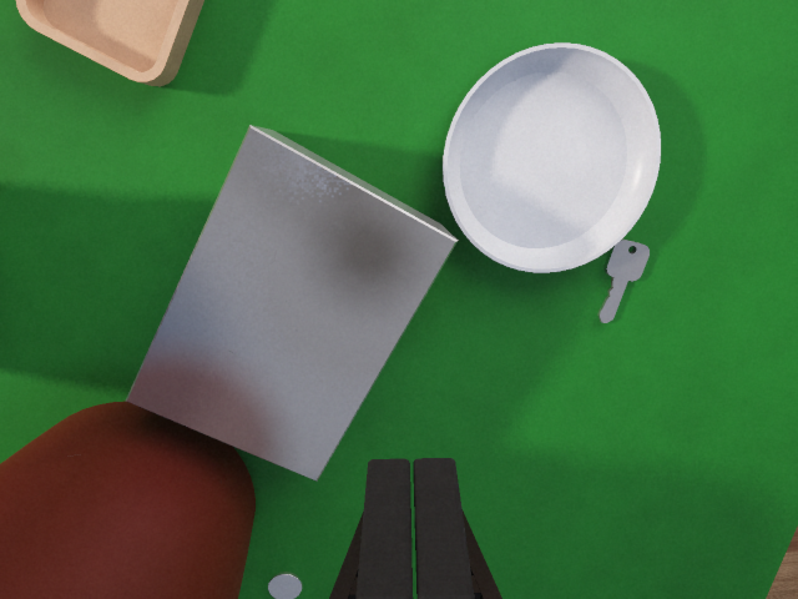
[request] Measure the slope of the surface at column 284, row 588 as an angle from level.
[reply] around 0 deg
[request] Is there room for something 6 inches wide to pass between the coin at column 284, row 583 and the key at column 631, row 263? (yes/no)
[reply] yes
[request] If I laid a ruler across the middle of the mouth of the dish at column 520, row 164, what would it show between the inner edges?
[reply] around 4 inches
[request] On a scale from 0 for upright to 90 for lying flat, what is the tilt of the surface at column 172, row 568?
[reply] around 1 deg
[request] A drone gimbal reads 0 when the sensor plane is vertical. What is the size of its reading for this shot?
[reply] around 73 deg
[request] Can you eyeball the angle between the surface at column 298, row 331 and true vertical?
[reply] around 90 deg
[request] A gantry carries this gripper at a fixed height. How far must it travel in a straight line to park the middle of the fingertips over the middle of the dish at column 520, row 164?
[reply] around 4 inches
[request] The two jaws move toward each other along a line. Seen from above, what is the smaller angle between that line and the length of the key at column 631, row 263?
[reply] around 74 deg
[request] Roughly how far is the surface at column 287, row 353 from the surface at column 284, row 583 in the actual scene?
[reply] around 7 inches
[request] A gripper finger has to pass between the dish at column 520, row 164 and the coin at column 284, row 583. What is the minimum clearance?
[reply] around 8 inches
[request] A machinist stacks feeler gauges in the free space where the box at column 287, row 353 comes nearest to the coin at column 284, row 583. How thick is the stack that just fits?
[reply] around 4 inches
